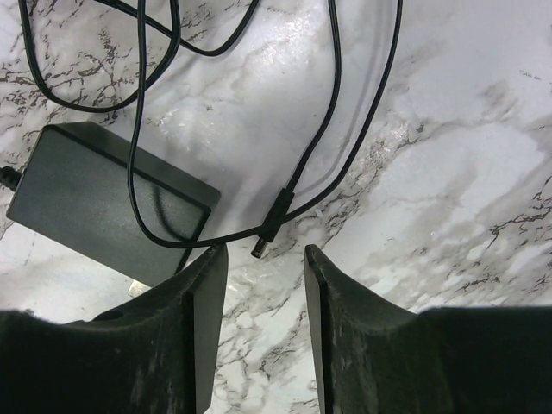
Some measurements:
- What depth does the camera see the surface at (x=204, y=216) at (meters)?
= 0.135
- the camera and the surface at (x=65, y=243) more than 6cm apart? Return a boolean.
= True
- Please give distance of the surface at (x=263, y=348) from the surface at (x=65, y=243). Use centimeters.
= 11.6
